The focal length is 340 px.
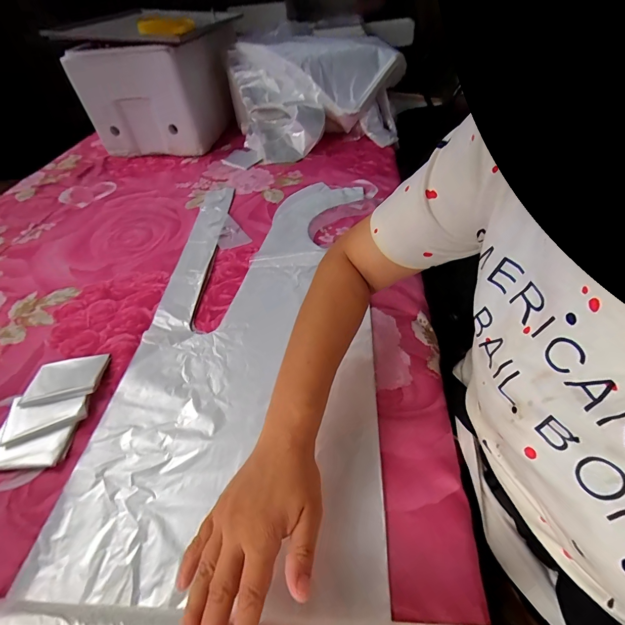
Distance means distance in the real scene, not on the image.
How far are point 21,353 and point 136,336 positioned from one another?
0.15 metres

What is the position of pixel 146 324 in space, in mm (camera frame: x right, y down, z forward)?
(-236, 18, 481)

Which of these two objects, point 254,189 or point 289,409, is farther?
point 254,189

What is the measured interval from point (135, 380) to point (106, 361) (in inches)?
2.12

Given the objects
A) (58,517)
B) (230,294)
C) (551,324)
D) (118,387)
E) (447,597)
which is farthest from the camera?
(230,294)

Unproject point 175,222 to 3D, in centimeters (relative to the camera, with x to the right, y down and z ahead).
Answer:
(-27.3, -17.8, 67.3)

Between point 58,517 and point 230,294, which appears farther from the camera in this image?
point 230,294

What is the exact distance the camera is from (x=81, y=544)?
299 millimetres

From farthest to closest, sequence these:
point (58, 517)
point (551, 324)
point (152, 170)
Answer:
point (152, 170) > point (58, 517) > point (551, 324)

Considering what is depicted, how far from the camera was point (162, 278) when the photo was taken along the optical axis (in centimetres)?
55.0

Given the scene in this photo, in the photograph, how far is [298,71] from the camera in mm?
842

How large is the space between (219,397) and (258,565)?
0.639ft

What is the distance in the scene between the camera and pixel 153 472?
0.34 m

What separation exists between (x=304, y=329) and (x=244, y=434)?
131mm

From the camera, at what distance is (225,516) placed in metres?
0.25

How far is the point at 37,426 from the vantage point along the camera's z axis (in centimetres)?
37.0

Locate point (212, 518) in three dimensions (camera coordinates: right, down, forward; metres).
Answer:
(-0.078, 0.160, 0.263)

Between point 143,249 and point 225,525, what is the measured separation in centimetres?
51.4

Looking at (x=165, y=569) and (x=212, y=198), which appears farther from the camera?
(x=212, y=198)

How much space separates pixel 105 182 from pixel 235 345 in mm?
641

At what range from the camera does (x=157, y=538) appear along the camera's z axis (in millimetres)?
299

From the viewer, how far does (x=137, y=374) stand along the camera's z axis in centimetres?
41.7

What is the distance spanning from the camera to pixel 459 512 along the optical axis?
30.7 cm
